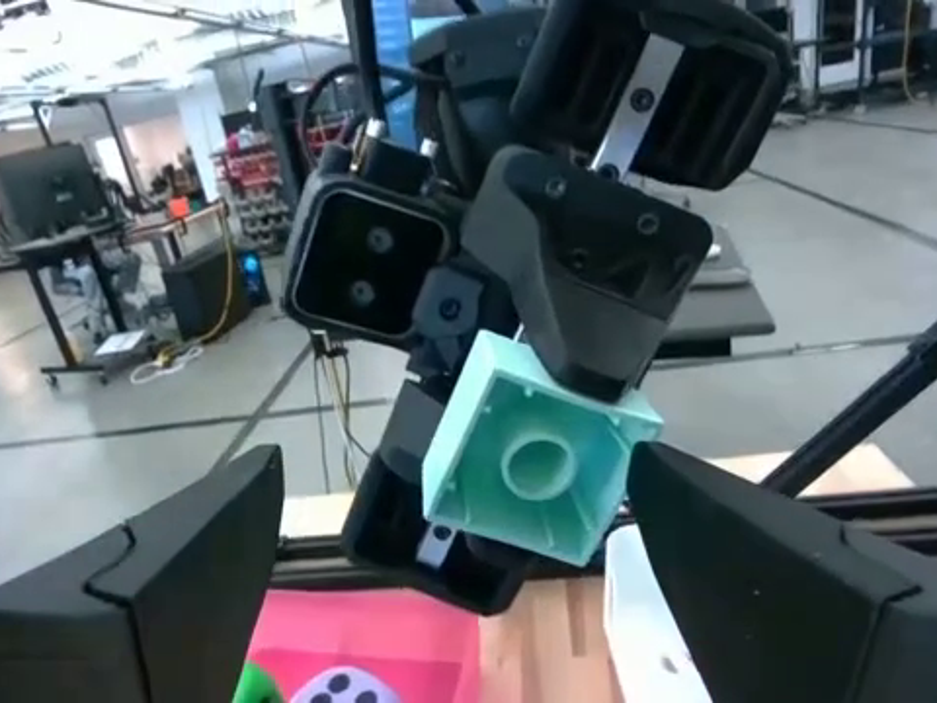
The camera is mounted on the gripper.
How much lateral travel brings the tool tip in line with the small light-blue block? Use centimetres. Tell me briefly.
About 1.1 cm to the right.
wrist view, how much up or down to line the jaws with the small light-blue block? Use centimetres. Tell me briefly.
A correction of 0.5 cm up.
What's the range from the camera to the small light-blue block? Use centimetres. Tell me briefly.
10.7 cm, roughly.
